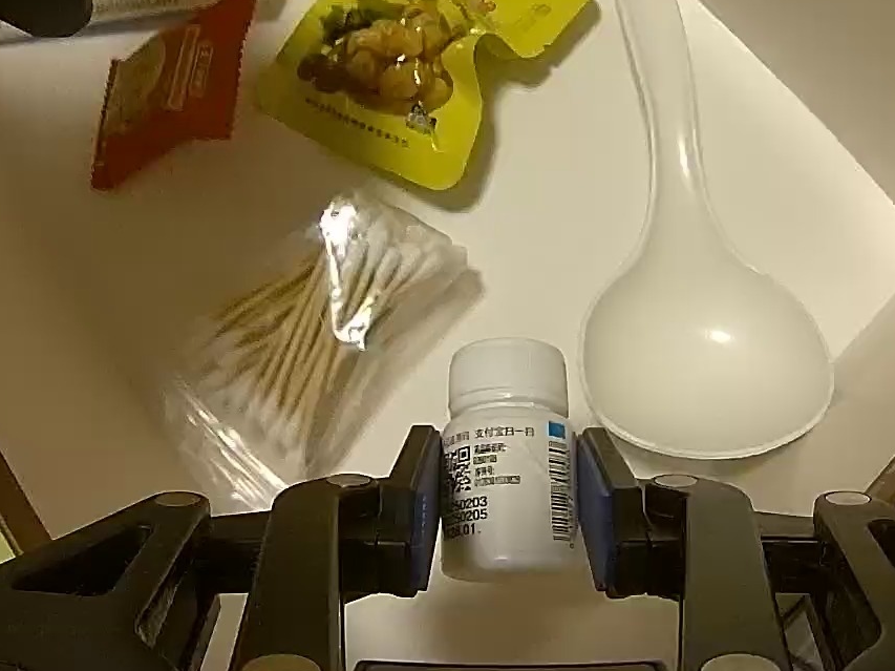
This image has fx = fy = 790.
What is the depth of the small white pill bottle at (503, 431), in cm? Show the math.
True size ≈ 4.2 cm
Opposite edges: (499, 338), (510, 576)
Size in pixels = sqrt((510 - 499)^2 + (576 - 338)^2) = 238 px
Distance from the camera = focal length * true size / size in pixels = 790 * 4.2 / 238 = 13.9 cm
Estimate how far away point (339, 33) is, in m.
0.255
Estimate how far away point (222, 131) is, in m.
0.220
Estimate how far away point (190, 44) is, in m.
0.224
